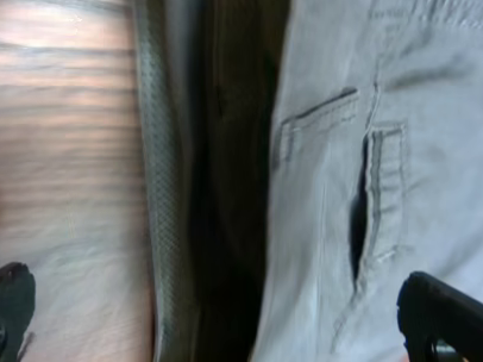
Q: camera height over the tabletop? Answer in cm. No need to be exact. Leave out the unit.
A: 11
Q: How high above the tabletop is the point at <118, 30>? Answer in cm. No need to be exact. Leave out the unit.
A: 0
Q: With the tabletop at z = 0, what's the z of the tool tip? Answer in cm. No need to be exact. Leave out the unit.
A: 4
